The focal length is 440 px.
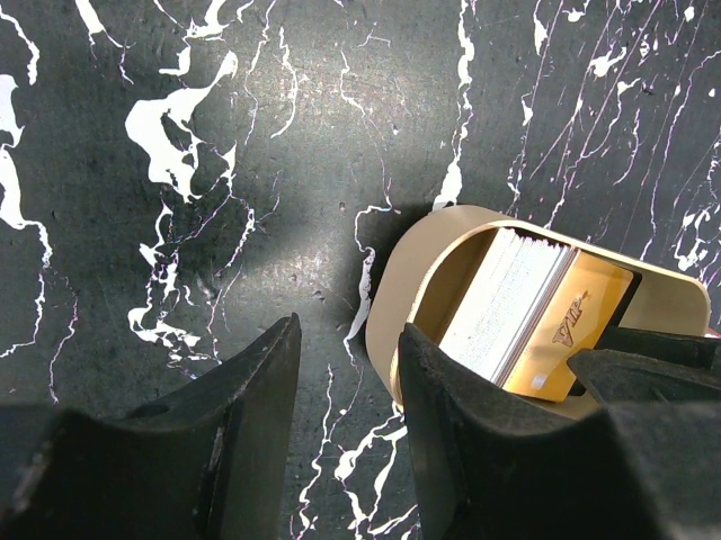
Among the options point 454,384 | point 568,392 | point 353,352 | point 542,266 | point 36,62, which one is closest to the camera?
point 454,384

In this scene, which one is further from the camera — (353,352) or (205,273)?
(353,352)

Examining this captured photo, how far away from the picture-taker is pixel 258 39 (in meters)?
0.164

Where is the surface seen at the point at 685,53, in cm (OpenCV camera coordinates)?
(17.4, -11.5, 22.8)

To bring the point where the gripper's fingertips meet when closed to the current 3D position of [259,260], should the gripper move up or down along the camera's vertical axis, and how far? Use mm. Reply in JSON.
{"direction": "up", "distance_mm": 24}

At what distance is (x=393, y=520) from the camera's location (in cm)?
28.1

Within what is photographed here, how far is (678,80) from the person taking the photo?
0.233 meters

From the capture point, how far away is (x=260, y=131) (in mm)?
176

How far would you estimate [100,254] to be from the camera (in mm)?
173

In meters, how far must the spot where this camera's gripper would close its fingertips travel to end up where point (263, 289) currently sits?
0.064

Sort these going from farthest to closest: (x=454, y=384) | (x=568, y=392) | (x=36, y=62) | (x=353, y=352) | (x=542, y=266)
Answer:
(x=568, y=392)
(x=353, y=352)
(x=542, y=266)
(x=36, y=62)
(x=454, y=384)

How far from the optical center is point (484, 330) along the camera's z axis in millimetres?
184

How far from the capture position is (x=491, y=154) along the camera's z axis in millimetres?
212

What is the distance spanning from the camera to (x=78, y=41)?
14.7cm

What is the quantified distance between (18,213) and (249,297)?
9.1cm

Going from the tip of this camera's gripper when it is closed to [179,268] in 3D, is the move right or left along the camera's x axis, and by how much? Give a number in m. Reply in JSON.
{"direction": "left", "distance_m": 0.070}

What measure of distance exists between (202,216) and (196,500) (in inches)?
5.44

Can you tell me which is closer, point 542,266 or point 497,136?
point 542,266

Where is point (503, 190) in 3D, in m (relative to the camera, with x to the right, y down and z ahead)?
(0.076, -0.041, 0.221)

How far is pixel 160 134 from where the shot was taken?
16.5cm

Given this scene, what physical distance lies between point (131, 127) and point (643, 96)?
0.811 ft

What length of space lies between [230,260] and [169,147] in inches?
2.00

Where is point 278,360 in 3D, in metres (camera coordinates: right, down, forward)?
(-0.018, 0.021, 0.109)

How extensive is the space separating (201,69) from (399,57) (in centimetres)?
8.0

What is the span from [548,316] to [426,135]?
0.380ft

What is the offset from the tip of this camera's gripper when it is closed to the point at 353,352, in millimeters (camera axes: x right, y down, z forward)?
(2, 22, 77)

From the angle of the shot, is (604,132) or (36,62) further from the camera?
(604,132)
